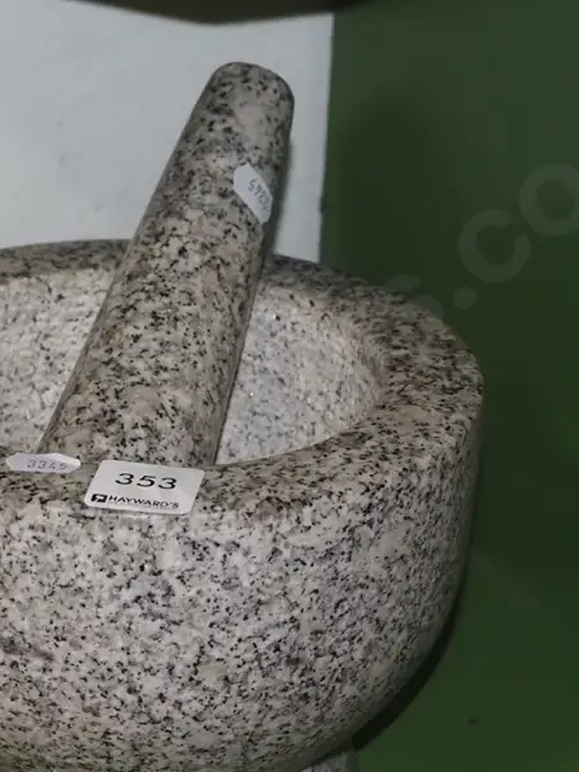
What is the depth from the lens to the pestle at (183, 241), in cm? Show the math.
Edges: (269, 69), (95, 465)
Real size across the view ≈ 15.1 cm
Apparent size = √((269 − 95)² + (465 − 69)²) = 433 px
Focal length ≈ 2300 px
Depth = focal length × real size ÷ apparent size = 2300 × 15.1 ÷ 433 = 80.2 cm
